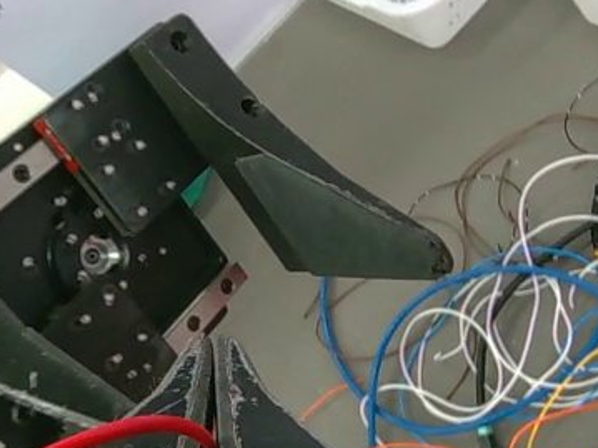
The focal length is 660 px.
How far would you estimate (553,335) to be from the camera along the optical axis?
507 mm

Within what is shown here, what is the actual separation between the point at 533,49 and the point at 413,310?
27.2 centimetres

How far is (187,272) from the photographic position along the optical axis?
0.787 ft

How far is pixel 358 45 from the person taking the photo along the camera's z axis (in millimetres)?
729

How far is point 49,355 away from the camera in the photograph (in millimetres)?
161

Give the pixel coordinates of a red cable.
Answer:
[117, 437]

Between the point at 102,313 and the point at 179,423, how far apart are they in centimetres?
12.7

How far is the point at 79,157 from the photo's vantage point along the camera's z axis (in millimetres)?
204

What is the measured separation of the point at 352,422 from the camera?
0.544 meters

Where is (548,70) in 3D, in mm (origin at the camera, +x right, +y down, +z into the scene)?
(223, -137, 620)

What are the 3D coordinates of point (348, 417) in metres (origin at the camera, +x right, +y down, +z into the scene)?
(0.041, 0.163, 0.547)

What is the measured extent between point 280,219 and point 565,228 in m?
0.394

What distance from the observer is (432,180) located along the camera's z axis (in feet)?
2.027

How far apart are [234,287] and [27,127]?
0.094m

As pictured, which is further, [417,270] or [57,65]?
[57,65]

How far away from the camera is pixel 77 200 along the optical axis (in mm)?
214

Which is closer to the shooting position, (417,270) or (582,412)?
(417,270)

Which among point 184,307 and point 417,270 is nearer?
point 417,270
